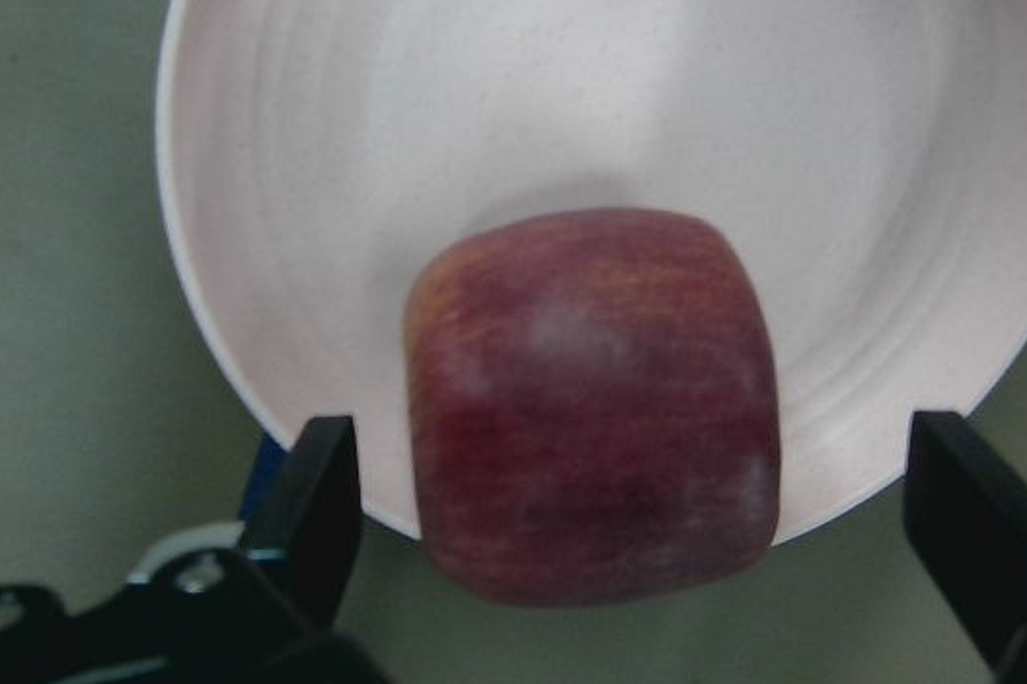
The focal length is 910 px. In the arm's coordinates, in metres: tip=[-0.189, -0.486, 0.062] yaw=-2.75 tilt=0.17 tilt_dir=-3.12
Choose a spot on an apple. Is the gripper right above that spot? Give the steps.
Apple: pixel (589, 353)
Spot straight below the gripper: (629, 440)
Error right in the image ≈ -0.008 m
Error up in the image ≈ 0.018 m
Image right, in the arm's axes = (cos(yaw), sin(yaw)) = (cos(-2.75), sin(-2.75)) = (-0.924, -0.382)
Image up, in the arm's axes = (-sin(yaw), cos(yaw)) = (0.382, -0.924)
Move = error right × image right + error up × image up = -0.008 × (-0.924, -0.382) + 0.018 × (0.382, -0.924) = (0.014, -0.014) m
Goal = tip + move = (-0.189, -0.486) + (0.014, -0.014) = (-0.175, -0.500) m
Length of the move = √(0.014² + (-0.014)²) = 0.01980 m
Lined up (within 0.02 m)? 0.01980 < 0.02, so yes
